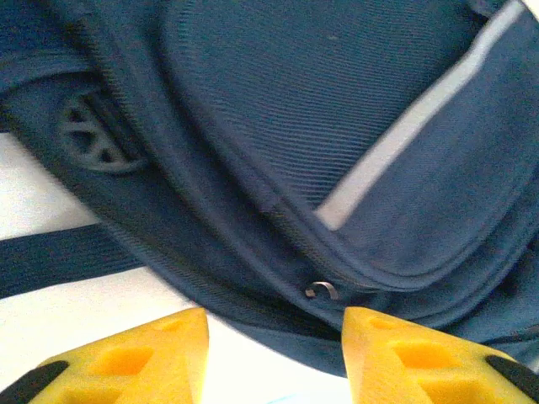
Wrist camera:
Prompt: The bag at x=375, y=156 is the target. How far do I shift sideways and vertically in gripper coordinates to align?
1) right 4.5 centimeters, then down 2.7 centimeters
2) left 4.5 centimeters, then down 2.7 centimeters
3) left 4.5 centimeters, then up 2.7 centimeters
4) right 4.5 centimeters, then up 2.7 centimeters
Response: 4

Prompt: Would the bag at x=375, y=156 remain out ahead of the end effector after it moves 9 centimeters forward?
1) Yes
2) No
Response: 2

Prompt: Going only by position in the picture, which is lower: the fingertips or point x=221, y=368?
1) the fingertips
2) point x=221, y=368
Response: 2

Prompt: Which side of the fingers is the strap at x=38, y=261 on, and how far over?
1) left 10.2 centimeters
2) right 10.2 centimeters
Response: 1

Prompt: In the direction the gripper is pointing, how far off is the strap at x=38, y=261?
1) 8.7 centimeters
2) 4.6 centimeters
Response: 2

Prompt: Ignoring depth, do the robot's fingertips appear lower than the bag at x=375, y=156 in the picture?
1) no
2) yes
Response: 2

